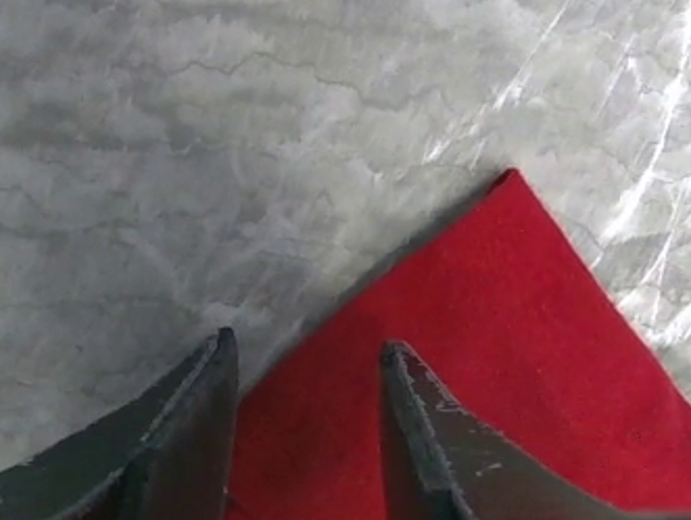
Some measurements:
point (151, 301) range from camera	0.143m.
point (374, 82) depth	0.149m.
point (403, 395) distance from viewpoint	0.113m.
